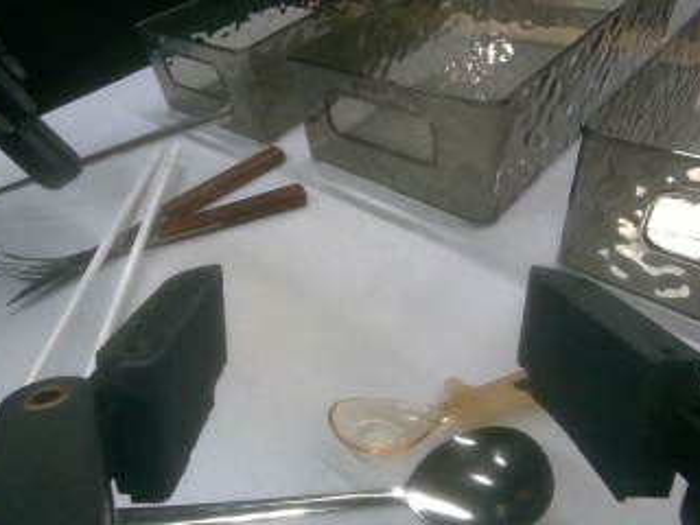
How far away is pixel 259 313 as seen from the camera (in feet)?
0.83

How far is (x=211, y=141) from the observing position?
396 millimetres

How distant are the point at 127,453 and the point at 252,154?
32.8cm

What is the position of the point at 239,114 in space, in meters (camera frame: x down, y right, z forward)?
(-0.118, -0.089, 0.376)

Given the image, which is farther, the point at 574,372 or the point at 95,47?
the point at 95,47

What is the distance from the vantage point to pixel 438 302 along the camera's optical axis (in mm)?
243

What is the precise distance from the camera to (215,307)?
89 millimetres

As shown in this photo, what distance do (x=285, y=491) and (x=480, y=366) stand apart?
0.323ft

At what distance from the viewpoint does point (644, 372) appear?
7.2 cm

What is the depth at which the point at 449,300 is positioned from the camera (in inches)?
9.55

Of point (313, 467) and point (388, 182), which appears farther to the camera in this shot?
point (388, 182)

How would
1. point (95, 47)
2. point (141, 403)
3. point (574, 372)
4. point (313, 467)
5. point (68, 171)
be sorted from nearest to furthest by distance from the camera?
point (141, 403) < point (574, 372) < point (313, 467) < point (68, 171) < point (95, 47)

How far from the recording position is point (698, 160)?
174 millimetres

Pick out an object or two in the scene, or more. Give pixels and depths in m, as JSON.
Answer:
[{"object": "polished steel spoon", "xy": [480, 482], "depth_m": 0.158}, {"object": "small translucent amber spoon", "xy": [388, 421], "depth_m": 0.201}]

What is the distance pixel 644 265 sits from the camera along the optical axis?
0.21 meters

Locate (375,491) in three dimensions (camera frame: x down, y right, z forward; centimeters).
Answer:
(8.7, 0.9, 18.0)

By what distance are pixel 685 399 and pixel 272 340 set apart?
0.19 m

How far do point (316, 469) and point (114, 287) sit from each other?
0.17 meters
